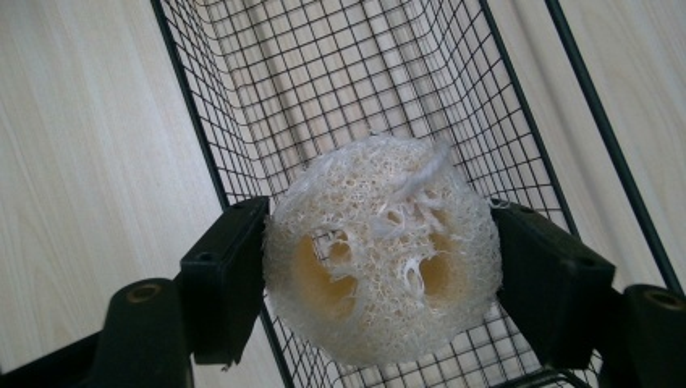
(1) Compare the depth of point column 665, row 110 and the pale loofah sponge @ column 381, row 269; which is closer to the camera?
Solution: That would be the pale loofah sponge @ column 381, row 269.
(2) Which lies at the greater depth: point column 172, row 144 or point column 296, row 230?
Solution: My answer is point column 172, row 144.
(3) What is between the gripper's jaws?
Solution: It is a pale, round piece of loofah with holes through it.
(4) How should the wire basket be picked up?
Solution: Grip it by the rim.
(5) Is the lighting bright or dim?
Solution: Dim
